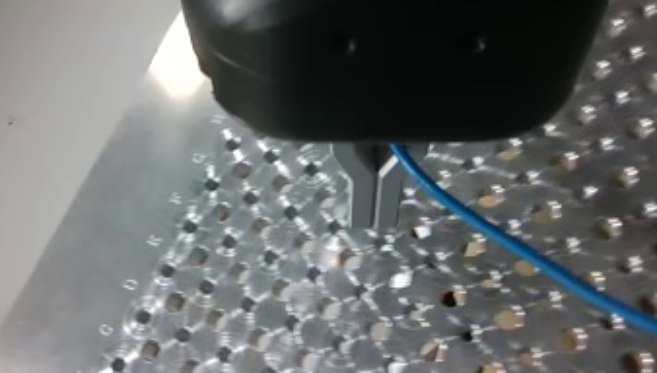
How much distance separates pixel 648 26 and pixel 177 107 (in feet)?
0.654

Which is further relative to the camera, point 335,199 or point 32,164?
point 32,164

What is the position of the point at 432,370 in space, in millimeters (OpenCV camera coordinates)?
(36, 63, 202)

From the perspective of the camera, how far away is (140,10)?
1.000 feet

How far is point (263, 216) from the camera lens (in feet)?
0.790

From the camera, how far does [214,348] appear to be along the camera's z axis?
0.737ft

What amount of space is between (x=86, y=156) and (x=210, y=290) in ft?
0.316

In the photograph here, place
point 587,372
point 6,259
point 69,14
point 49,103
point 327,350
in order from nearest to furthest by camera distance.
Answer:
1. point 587,372
2. point 327,350
3. point 6,259
4. point 49,103
5. point 69,14

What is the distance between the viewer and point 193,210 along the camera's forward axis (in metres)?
0.250

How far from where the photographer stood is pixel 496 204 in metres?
0.218

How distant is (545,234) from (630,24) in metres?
0.092

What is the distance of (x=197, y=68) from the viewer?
0.917 ft

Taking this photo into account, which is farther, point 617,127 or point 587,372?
point 617,127

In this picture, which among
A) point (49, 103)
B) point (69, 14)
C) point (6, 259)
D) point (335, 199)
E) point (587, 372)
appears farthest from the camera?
point (69, 14)

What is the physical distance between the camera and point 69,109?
0.955ft

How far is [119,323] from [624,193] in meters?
0.198

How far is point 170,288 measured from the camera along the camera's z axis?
23.9 cm

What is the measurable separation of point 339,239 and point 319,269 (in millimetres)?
14

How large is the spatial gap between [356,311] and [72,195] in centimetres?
14.4

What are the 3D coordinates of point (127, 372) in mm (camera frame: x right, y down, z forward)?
(-78, 72, 230)

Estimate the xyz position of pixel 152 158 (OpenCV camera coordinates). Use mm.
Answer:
(-79, -13, 266)

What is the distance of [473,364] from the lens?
0.654ft

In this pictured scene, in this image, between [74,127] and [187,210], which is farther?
[74,127]
